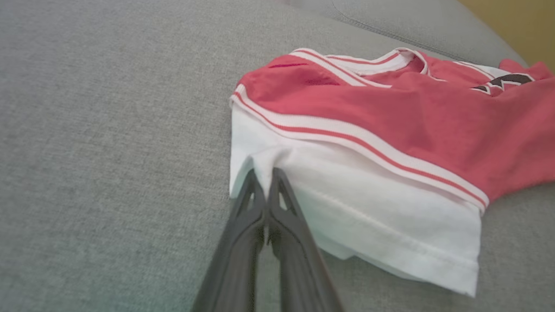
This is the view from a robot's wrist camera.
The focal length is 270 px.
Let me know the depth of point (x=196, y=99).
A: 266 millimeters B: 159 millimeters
B
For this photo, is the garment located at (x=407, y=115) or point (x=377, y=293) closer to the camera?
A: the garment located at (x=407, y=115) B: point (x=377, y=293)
B
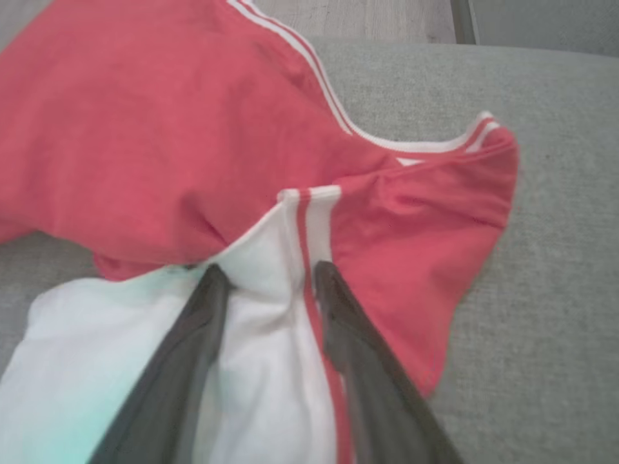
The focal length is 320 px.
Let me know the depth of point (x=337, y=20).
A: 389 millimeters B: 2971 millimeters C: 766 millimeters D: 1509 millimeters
C
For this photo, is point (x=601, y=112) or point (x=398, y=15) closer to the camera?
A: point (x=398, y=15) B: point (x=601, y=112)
B
